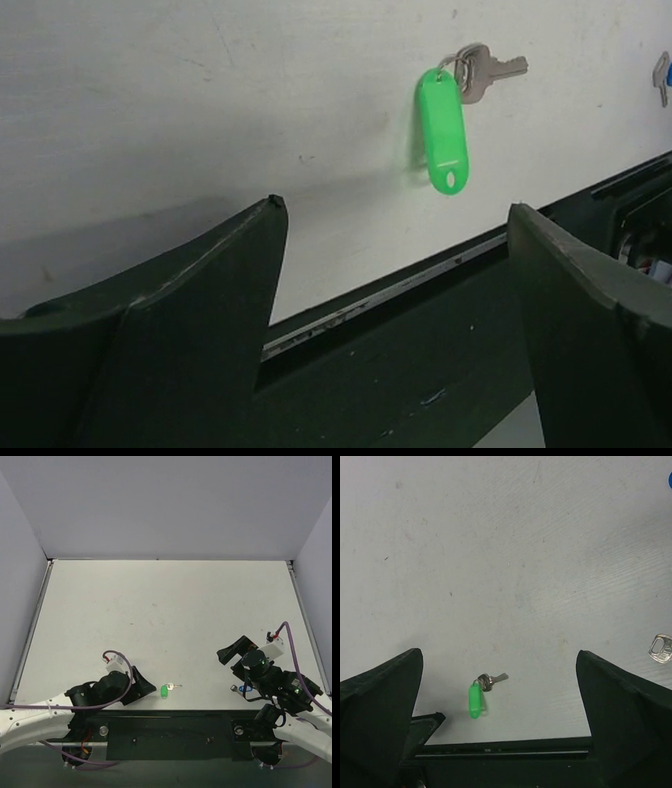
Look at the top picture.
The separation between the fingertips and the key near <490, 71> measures 9.8 centimetres.
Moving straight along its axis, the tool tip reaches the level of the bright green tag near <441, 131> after 4.9 centimetres.
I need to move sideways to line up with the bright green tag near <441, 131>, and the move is 1.6 centimetres to the right.
